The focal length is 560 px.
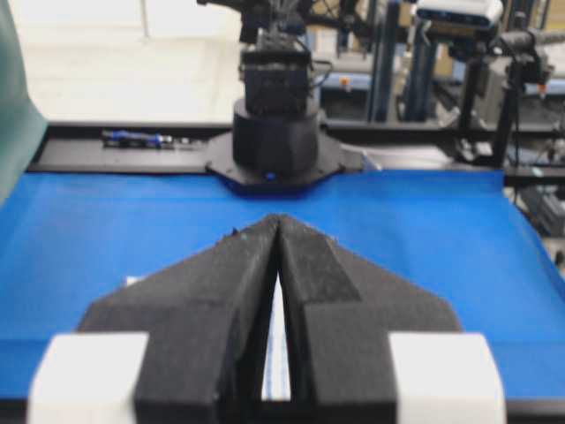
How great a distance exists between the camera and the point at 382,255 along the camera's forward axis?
62.5cm

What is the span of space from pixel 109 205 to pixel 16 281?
62.9cm

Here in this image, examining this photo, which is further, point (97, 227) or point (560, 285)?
point (97, 227)

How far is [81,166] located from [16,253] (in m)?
0.207

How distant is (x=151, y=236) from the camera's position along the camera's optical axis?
0.147m

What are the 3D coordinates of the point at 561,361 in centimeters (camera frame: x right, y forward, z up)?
(4.5, 8.8, -2.4)

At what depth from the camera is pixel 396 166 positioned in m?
0.838

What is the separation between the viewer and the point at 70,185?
756 millimetres

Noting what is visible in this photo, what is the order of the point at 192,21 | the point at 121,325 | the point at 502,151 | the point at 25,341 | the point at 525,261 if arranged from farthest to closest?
the point at 192,21
the point at 502,151
the point at 525,261
the point at 25,341
the point at 121,325

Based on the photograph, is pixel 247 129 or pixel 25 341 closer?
pixel 25 341

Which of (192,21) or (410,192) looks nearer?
(410,192)

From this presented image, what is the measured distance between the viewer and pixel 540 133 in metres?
0.894

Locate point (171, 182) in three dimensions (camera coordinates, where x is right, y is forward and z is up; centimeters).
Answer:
(-13.7, 76.5, 3.6)

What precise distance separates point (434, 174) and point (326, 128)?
204 millimetres

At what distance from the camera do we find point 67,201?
0.718 metres

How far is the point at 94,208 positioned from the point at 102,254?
0.613 meters

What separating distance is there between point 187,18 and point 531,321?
404.2cm

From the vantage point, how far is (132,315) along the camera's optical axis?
0.062 metres

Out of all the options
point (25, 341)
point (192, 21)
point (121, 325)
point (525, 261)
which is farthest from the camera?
point (192, 21)

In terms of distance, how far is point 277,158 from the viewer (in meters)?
0.747

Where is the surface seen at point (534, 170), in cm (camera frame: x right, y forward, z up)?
(36.7, 78.4, 5.4)

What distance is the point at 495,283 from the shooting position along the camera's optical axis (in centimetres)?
10.3

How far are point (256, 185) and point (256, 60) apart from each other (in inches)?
6.25
